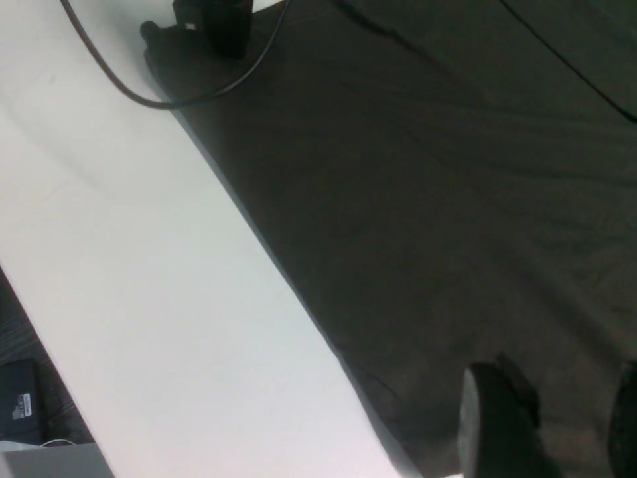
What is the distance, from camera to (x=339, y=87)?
0.53 meters

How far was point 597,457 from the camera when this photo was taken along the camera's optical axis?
0.39m

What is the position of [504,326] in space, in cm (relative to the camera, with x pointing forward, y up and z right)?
(43.3, -6.4, 13.5)

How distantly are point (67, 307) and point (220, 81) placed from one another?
0.751 feet

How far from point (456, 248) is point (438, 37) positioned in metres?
0.23

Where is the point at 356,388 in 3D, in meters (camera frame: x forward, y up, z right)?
(0.405, -0.101, 0.026)

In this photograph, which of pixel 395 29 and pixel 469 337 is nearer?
pixel 469 337

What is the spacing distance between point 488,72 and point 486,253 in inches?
7.48

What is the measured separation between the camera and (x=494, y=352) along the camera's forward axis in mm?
423

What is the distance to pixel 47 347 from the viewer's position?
0.41m

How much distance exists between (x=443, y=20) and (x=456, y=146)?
0.15 m

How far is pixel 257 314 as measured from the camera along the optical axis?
426mm

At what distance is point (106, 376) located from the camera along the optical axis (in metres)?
0.40

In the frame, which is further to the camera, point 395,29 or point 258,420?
point 395,29

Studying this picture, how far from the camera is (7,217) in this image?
1.479 ft

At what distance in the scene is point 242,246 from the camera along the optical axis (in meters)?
0.45

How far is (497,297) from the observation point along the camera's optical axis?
44.3cm

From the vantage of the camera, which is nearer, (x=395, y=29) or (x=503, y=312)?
(x=503, y=312)

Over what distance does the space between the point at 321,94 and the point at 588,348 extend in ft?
0.98

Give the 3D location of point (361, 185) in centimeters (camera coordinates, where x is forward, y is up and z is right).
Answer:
(48.4, 4.3, 3.5)

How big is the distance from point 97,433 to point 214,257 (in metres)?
0.14
